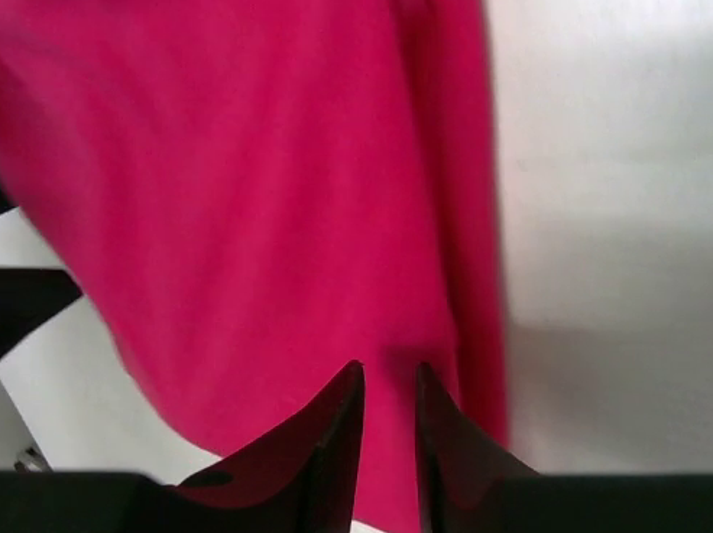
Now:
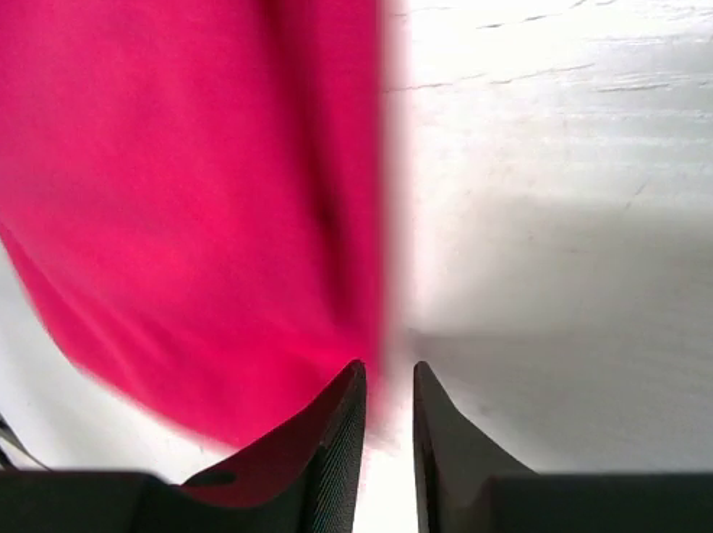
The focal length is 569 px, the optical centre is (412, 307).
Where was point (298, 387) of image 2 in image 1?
hidden
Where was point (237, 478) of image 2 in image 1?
on the gripper
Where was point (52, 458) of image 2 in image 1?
hidden
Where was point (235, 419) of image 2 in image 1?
hidden
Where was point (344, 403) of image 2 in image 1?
on the gripper
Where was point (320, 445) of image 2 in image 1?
on the gripper
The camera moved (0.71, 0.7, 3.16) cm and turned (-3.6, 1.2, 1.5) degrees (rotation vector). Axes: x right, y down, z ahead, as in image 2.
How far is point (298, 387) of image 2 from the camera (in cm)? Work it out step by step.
In image 1: hidden, so can't triangulate
Depth ≈ 18.9 cm
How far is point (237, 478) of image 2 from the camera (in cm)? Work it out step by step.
In image 1: it moves with the camera, so can't triangulate
Depth ≈ 7.4 cm
